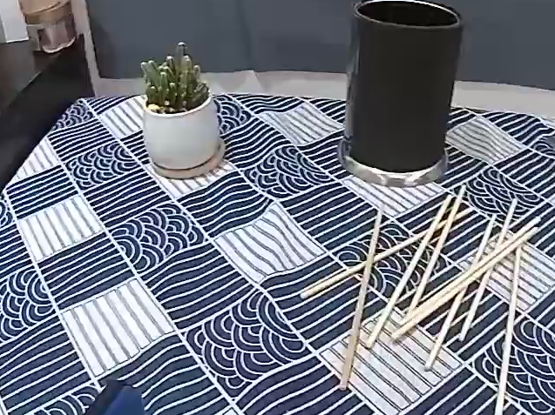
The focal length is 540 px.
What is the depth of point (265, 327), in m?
0.382
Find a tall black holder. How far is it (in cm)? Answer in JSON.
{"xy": [405, 46], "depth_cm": 44.5}
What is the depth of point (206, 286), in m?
0.418
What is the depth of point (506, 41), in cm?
67.1
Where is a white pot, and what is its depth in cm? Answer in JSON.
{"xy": [183, 140], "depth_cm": 49.5}
